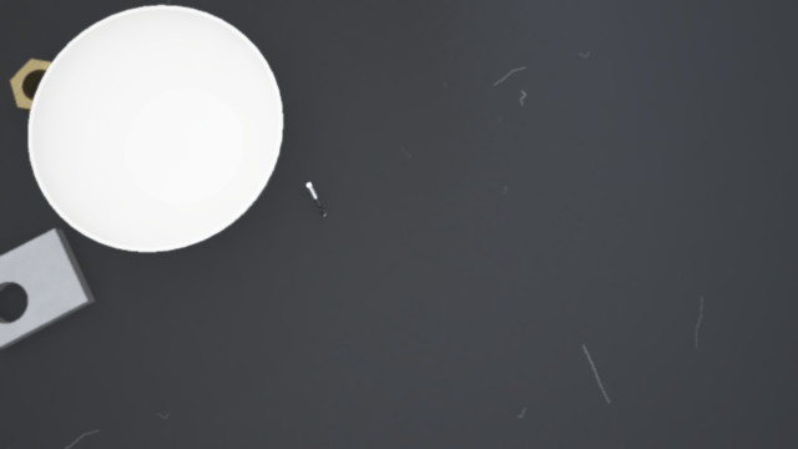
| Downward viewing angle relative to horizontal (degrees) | 82 |
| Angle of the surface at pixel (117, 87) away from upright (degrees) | 47 |
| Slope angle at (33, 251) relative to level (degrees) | 0 |
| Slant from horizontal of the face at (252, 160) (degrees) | 41 |
